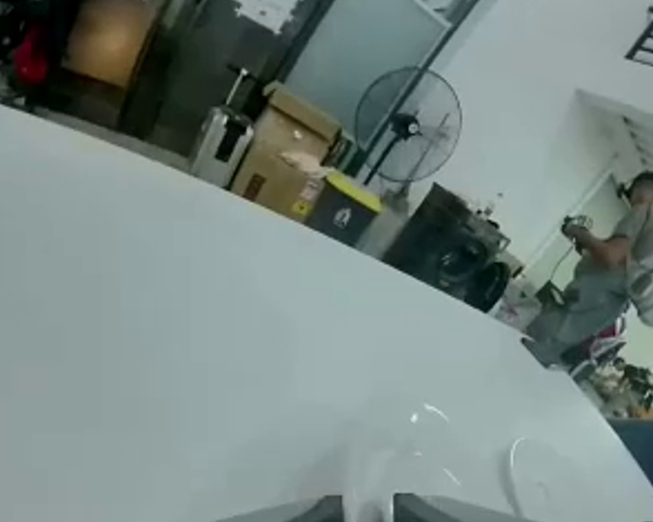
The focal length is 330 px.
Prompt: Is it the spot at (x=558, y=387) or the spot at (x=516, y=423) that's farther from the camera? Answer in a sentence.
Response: The spot at (x=558, y=387), it's more distant.

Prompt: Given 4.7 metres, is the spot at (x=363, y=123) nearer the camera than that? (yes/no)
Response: yes

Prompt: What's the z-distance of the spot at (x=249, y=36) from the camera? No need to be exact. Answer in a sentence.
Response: That's 2.3 metres.

